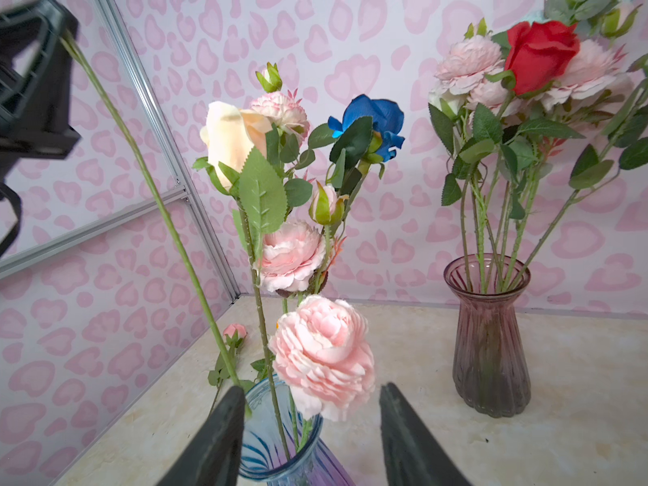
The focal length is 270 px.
**Question:** If the pink rose at pixel (324,363) is ranked as less distant from the camera than the vase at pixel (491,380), is that ranking wrong or correct?
**Answer:** correct

**Question:** If the arm adds an item to the right end of the row formed by the pink rose at pixel (324,363) and the vase, which one does it go next to, the pink rose at pixel (324,363) or the vase?
**Answer:** the vase

**Question:** Of the vase and the pink rose at pixel (324,363), is the pink rose at pixel (324,363) the one that isn't nearer the camera?
**Answer:** no

**Question:** If paper is unrolled rightward across the image from beyond both, which of the pink rose at pixel (324,363) or the vase vanishes under it second?
**Answer:** the vase

